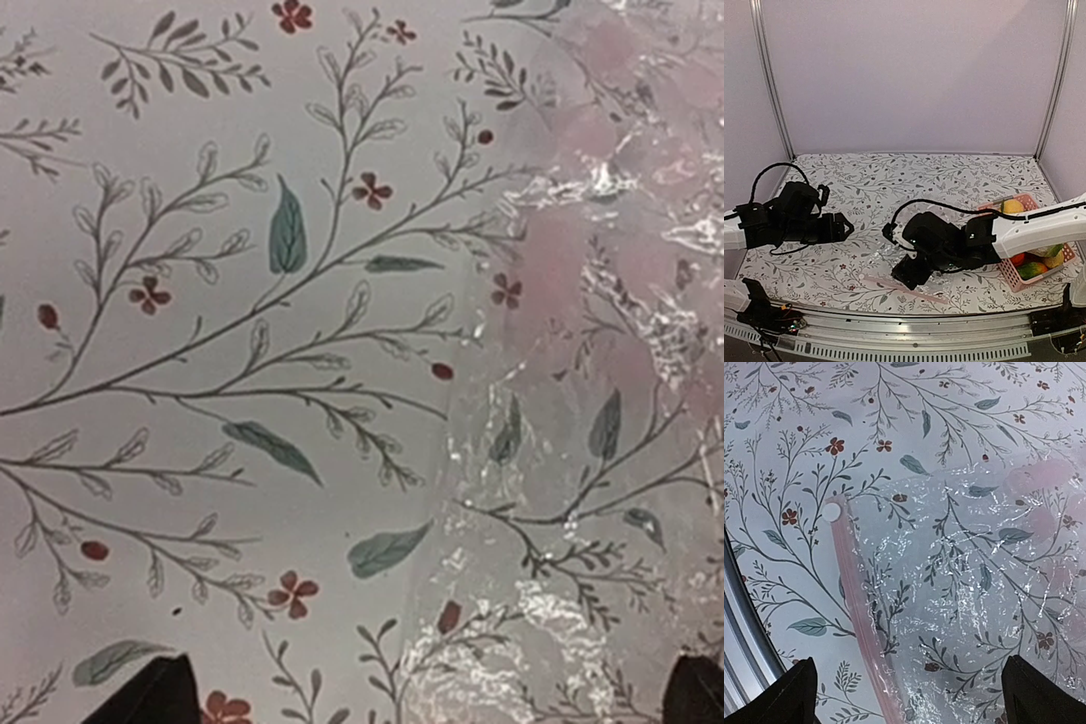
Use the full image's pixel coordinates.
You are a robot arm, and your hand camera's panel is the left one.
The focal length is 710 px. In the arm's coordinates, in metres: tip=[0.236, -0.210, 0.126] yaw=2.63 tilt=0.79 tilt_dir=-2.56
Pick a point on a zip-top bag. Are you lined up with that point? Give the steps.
Zip-top bag: at (687, 330)
Going straight down, the gripper lands at: (263, 596)
Offset right in the picture: about 0.181 m
Offset up in the picture: about 0.102 m
Picture right, in the arm's axes = (cos(yaw), sin(yaw)) = (cos(2.63), sin(2.63)) = (-0.872, 0.490)
Picture up, in the arm's axes = (-sin(yaw), cos(yaw)) = (-0.490, -0.872)
Move = offset right * picture right + offset up * picture up = 0.181 * (-0.872, 0.490) + 0.102 * (-0.490, -0.872) = (-0.208, 0.000) m
New position = tip + move = (0.236, -0.210) + (-0.208, 0.000) = (0.028, -0.210) m
Length of the move = sqrt((-0.208)^2 + 0.000^2) = 0.208 m
Lined up (within 0.02 m)? 0.208 >= 0.02, so no
